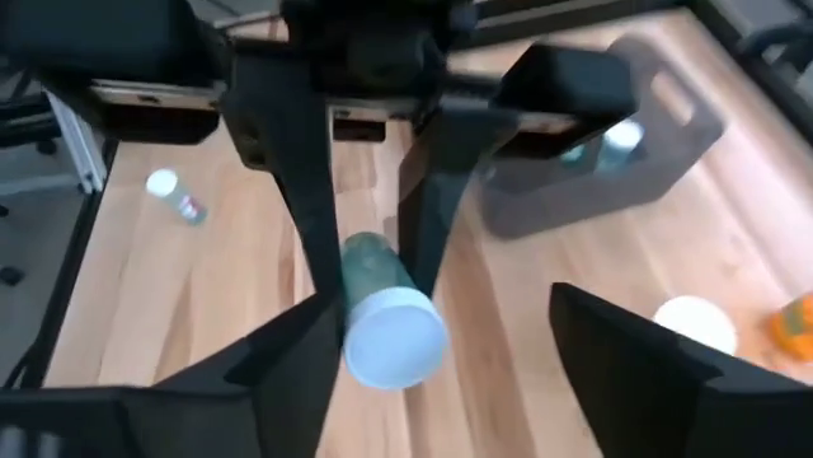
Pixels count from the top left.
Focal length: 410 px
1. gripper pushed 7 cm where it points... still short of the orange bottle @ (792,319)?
yes
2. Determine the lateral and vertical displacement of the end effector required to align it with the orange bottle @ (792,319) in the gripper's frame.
24.6 cm to the right and 10.1 cm down.
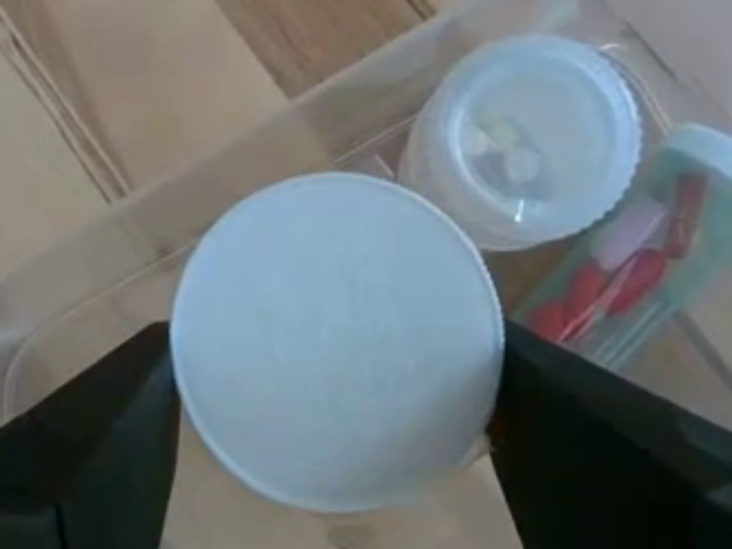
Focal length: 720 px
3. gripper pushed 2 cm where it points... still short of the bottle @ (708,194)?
yes
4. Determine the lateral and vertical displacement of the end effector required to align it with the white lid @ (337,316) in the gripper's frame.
0.2 cm to the left and 1.1 cm up.
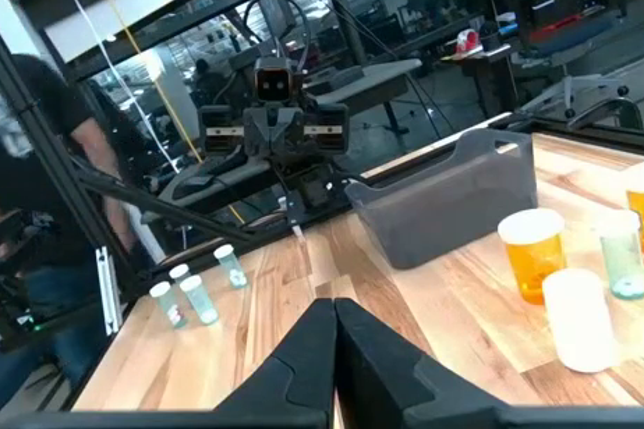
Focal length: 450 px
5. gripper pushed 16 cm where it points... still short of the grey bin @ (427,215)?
yes
